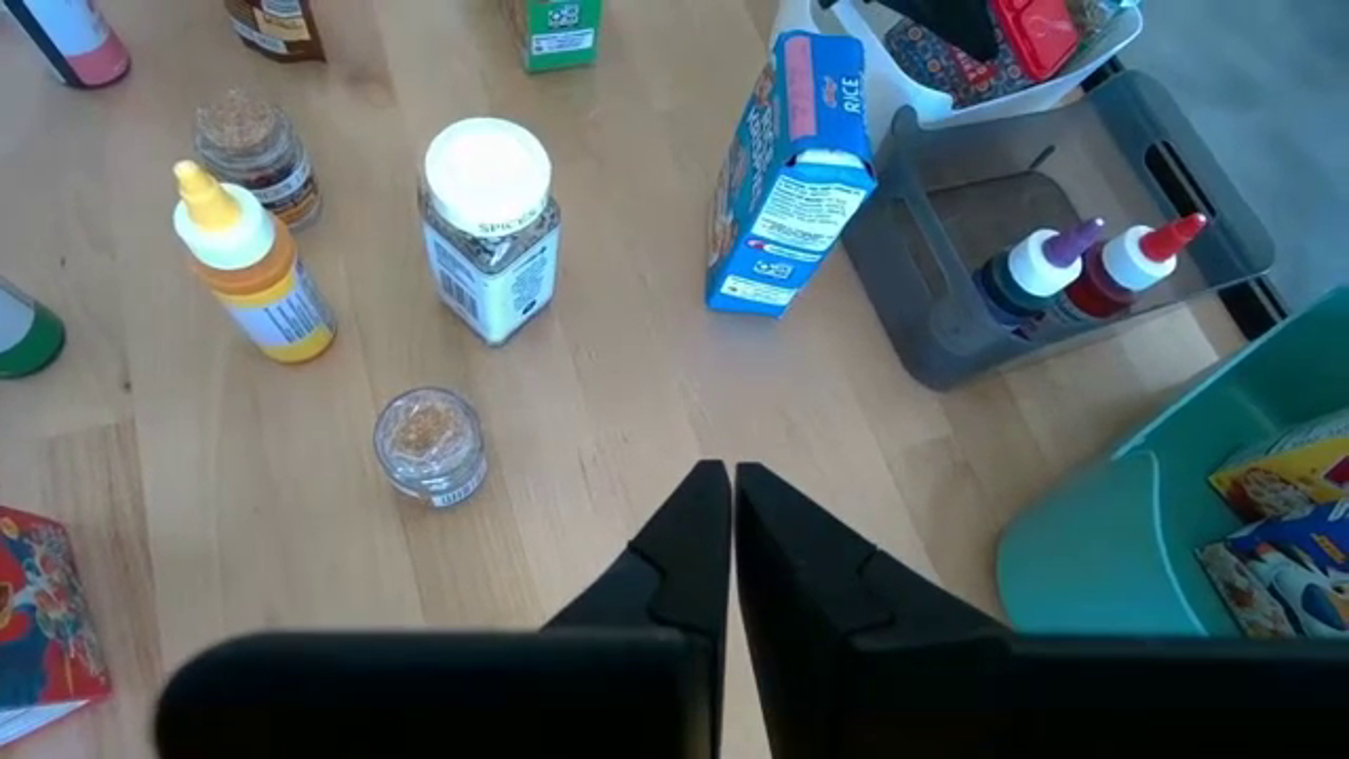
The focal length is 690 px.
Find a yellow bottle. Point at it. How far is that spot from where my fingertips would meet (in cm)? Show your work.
Where the fingertips would meet: at (737, 491), depth ≈ 10.9 cm
Yellow bottle: at (241, 243), depth ≈ 23.4 cm
Forward = object depth - fingertip depth = 23.4 - 10.9 = 12.5 cm
Right of the fingertips ≈ -15.9 cm
Down from the fingertips ≈ -6.4 cm
Straight-line distance = √(forward² + right² + down²) = √(12.5² + (-15.9)² + (-6.4)²) = 21.2 cm
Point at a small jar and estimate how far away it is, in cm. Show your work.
Position in the image: (428, 431)
Opposite edges: (384, 471), (479, 424)
Apparent span = √((479 - 384)² + (471 - 424)²) = 106 px
Physical span ≈ 3.8 cm
Depth = focal length · physical span / apparent span = 690 · 3.8 / 106 = 24.7 cm
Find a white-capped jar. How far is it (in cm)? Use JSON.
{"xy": [490, 207], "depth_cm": 24.2}
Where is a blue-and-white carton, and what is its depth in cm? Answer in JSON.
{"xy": [797, 178], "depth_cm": 26.4}
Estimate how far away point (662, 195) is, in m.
0.390
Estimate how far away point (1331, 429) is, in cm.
34.1
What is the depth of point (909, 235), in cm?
35.0
